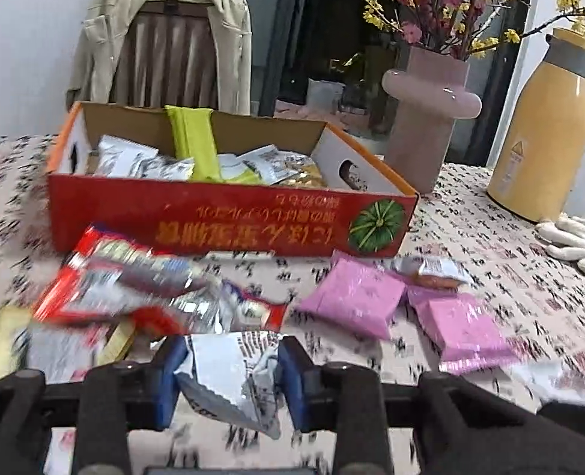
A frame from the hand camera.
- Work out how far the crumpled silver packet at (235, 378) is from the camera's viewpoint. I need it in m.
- approx. 0.128 m
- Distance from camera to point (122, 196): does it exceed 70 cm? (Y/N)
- N
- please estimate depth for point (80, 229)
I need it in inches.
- approx. 12.3 in
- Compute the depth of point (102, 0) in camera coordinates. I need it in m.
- approx. 1.048 m
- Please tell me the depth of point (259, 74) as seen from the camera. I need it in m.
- approx. 2.047 m
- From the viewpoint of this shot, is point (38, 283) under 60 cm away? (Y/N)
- Y
